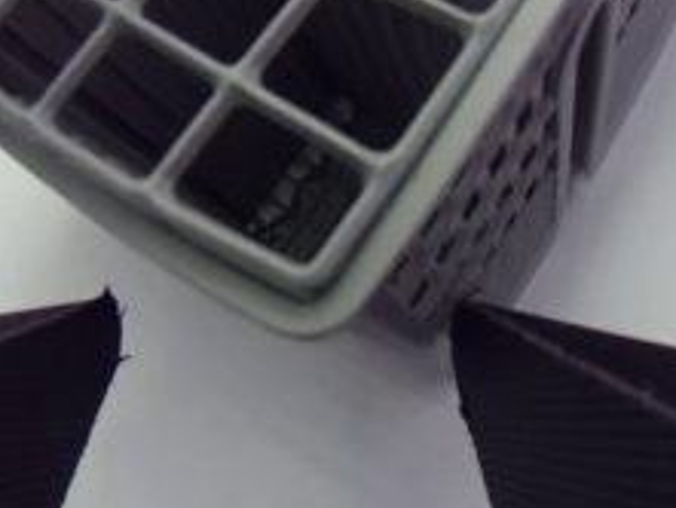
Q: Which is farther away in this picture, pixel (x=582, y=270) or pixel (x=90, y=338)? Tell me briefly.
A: Pixel (x=582, y=270) is farther.
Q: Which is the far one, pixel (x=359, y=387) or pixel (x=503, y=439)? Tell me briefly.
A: Probably pixel (x=359, y=387).
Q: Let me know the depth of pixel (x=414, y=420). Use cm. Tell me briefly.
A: Depth: 18 centimetres.
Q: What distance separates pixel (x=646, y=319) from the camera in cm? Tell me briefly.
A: It's about 17 centimetres away.
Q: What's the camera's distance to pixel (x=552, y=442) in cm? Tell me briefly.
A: Somewhere near 8 centimetres.
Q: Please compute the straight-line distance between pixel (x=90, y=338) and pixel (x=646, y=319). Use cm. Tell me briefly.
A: Looks like 13 centimetres.
